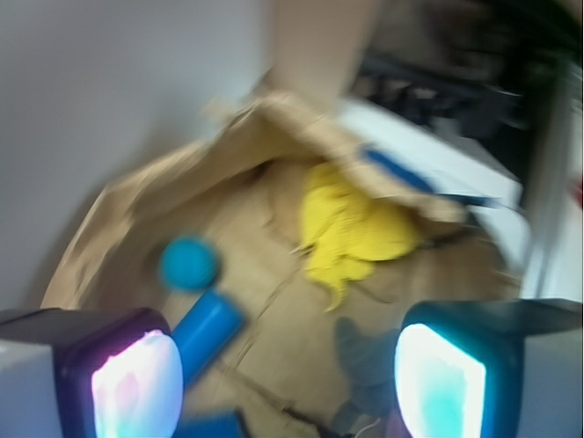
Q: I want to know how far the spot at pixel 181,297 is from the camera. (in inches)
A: Looks like 9.0 in.
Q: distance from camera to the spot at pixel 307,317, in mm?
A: It's 232 mm away.
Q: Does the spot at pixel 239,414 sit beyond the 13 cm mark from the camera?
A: yep
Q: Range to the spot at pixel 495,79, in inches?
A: The camera is 19.2 in from the spot at pixel 495,79.
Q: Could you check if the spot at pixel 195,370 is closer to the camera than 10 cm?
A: nope
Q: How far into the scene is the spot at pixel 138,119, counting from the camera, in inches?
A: I'd estimate 6.8 in.
